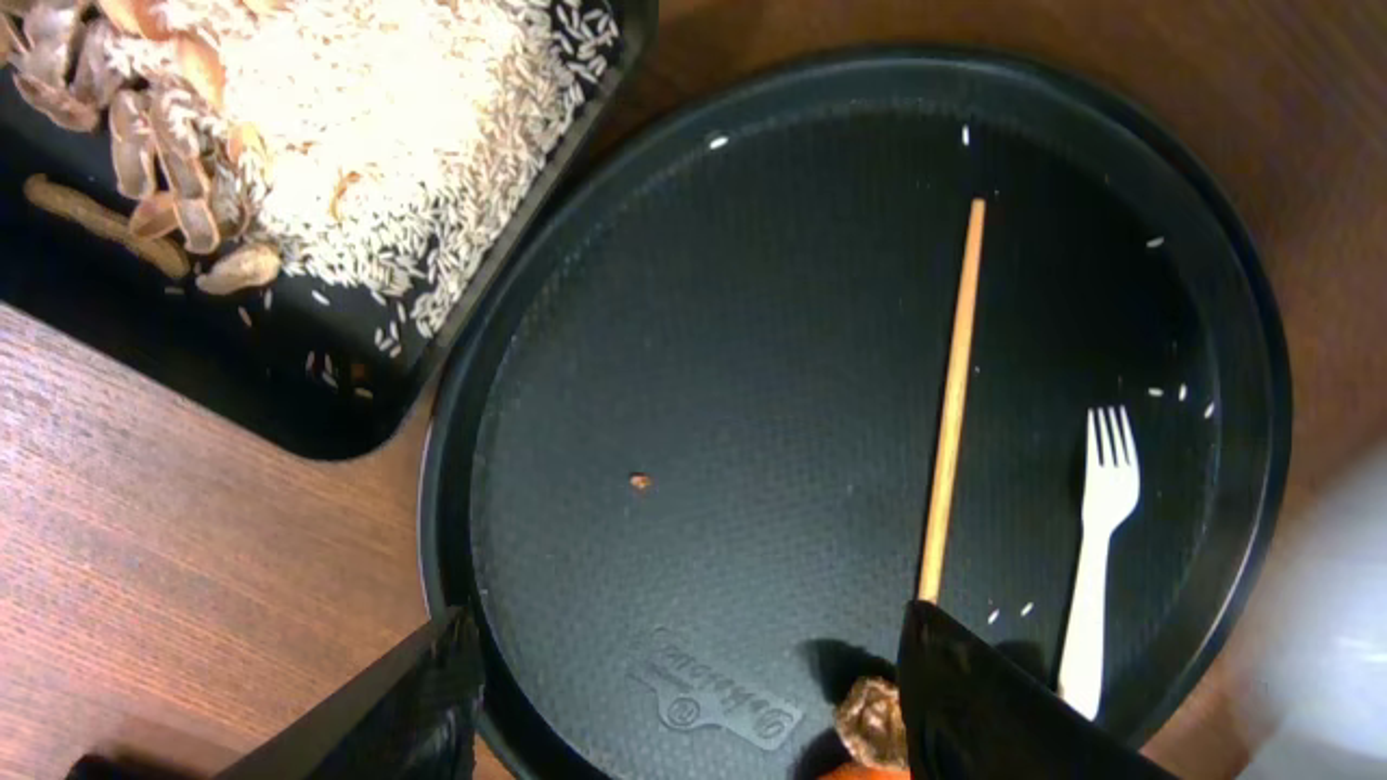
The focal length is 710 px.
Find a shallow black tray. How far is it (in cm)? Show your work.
Location: (705, 349)
Edge pixels: (428, 456), (1287, 370)
Size in the image = √((1287 − 428)² + (456 − 370)²) = 863 px
Actual size ≈ 36.0 cm
Depth = focal length × actual size / size in the image = 710 × 36.0 / 863 = 29.6 cm
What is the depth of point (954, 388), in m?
0.292
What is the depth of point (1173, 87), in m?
0.279
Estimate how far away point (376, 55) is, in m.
0.226
